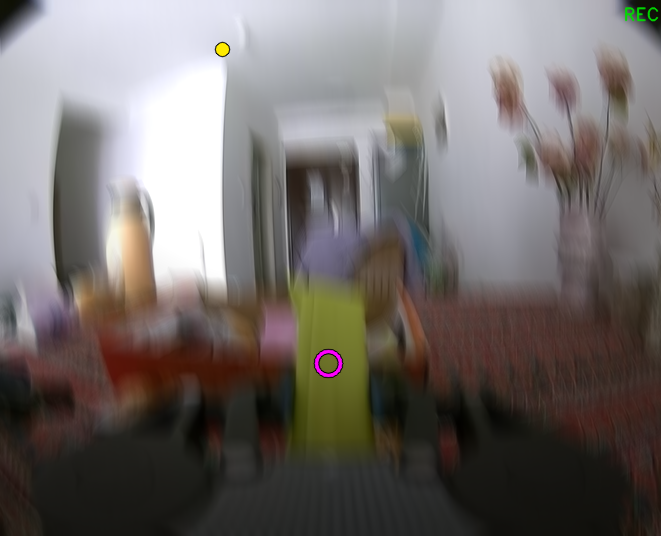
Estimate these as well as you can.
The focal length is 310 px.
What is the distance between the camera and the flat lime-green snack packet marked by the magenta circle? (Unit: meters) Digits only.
0.12

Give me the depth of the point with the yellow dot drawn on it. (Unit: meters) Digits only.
2.05

